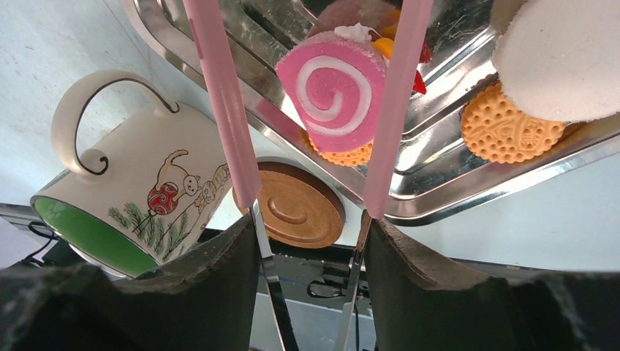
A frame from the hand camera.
The distance between the lens and pixel [335, 204] is 265 mm.
Between pixel [40, 117] and pixel [200, 219], the object deeper in the scene is pixel [40, 117].
From the camera's viewpoint, the farther of pixel [339, 154] and pixel [253, 332] is pixel [253, 332].
The segment joining pixel [335, 204] and pixel [589, 331] has a length of 235 mm.
From the viewpoint of this photo, pixel [60, 107] is 168 mm away.
The picture puts pixel [589, 331] at a depth of 30 mm.
